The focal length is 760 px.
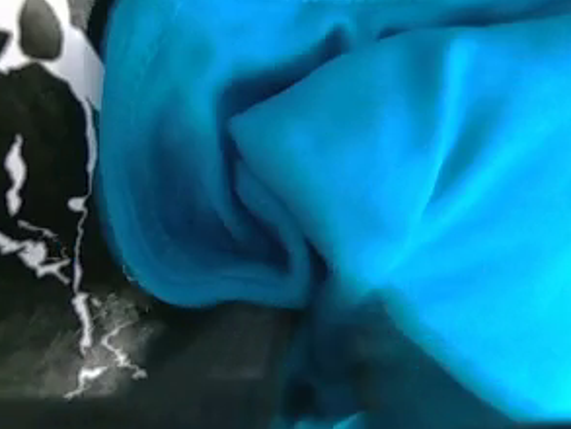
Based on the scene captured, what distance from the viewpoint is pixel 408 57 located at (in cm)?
13.2

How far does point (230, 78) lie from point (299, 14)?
0.67 inches

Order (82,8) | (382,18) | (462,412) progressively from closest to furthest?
(462,412), (82,8), (382,18)

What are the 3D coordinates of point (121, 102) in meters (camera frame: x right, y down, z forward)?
(-0.025, -0.017, 0.117)

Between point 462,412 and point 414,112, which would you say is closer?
point 462,412

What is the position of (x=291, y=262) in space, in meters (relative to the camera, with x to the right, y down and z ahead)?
(0.001, 0.008, 0.128)

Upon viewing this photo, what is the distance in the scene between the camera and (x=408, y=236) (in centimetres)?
13.8

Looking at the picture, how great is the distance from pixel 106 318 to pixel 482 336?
83 mm

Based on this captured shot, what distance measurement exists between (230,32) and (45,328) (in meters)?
0.059

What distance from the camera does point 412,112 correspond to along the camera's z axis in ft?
0.428

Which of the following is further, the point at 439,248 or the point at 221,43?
the point at 439,248

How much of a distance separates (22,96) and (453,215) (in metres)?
0.081

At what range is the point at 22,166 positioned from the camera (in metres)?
0.119

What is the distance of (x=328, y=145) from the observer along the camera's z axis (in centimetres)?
12.4

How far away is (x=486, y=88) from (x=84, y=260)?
7.9 cm

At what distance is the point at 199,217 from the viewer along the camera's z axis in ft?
0.417

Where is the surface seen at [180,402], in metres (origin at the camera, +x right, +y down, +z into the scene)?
(-0.011, 0.020, 0.082)

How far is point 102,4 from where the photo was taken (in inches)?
4.51

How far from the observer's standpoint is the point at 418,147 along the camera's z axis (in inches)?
5.18

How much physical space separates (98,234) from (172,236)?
0.044 feet

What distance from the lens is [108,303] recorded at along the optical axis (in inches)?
5.43

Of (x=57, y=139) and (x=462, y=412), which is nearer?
(x=462, y=412)

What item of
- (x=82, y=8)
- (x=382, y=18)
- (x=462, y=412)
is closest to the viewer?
(x=462, y=412)
